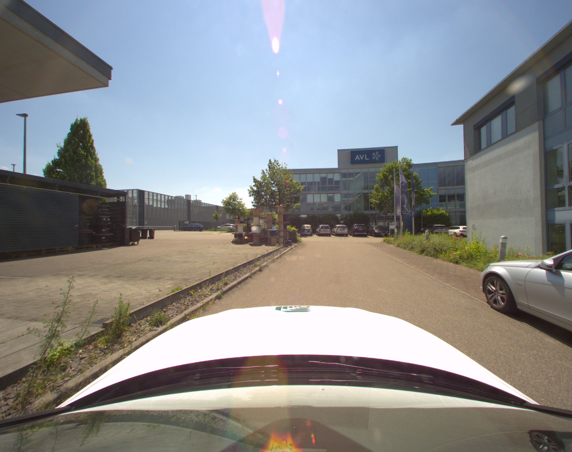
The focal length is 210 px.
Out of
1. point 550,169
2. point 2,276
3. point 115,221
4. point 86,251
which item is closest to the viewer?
point 2,276

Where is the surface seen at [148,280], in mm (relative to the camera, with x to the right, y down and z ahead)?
(-3616, 1397, 5460)

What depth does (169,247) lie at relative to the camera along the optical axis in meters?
13.5

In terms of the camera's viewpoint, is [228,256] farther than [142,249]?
No

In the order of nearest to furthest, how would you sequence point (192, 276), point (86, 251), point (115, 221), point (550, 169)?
point (192, 276) < point (550, 169) < point (86, 251) < point (115, 221)

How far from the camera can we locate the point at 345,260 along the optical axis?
921 centimetres

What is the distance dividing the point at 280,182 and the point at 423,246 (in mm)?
19581

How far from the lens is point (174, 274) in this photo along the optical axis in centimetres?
609

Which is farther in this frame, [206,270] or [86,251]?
[86,251]

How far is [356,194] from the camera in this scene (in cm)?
3905

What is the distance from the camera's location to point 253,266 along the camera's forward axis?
7.71 m

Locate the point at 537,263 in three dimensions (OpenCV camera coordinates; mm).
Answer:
(3439, 536, 2972)

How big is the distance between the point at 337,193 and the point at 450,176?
1771 centimetres

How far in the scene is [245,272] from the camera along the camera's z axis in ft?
22.4

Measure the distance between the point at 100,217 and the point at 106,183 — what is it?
6.56 m

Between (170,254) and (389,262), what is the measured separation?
393 inches

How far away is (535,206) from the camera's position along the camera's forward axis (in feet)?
32.9

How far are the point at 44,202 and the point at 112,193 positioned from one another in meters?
3.31

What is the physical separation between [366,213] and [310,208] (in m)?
9.51

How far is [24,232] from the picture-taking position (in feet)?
30.8

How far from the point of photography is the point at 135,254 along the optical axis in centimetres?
1074

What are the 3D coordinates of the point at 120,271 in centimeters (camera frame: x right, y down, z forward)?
(-528, 142, 665)

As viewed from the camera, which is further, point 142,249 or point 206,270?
point 142,249
